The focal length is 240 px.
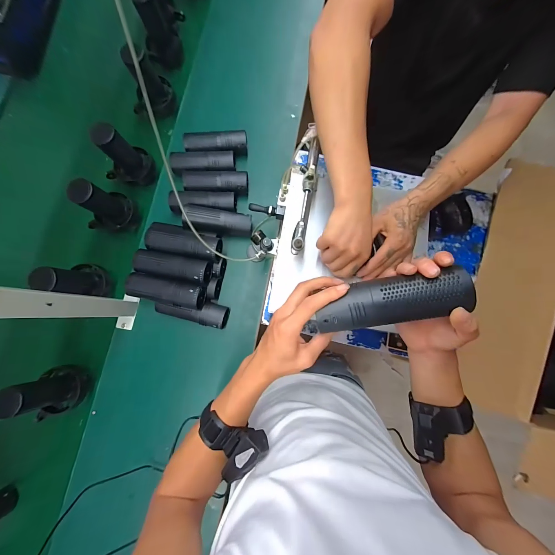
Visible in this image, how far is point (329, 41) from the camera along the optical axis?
1.164 feet

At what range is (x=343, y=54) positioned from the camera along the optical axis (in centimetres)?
35.1

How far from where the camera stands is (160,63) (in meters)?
0.72

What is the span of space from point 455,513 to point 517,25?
862mm

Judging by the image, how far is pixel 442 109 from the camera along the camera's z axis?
653 mm

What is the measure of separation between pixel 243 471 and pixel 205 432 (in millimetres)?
66

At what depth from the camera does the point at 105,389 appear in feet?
1.94

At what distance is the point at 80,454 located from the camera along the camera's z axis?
574 millimetres

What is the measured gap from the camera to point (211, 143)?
0.63 meters

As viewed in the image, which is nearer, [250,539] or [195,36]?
[250,539]

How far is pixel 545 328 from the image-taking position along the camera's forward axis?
0.58 metres

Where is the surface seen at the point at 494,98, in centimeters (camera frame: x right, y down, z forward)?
(43.2, -35.5, 48.7)

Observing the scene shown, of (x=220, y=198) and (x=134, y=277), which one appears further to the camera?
(x=220, y=198)

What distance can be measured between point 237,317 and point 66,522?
63.1 centimetres

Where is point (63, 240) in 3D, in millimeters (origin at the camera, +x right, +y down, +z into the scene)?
(-602, -103, 687)

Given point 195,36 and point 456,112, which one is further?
point 195,36

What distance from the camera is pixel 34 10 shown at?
77.3 centimetres

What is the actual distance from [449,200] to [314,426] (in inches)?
26.21

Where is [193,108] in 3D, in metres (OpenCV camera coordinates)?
(-0.248, -0.501, 0.725)

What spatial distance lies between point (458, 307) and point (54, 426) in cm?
90.4

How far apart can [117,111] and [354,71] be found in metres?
0.65

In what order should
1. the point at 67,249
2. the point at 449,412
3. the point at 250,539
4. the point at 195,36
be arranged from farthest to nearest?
the point at 195,36 > the point at 67,249 > the point at 449,412 > the point at 250,539

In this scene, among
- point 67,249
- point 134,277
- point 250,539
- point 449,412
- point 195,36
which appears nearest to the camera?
point 250,539
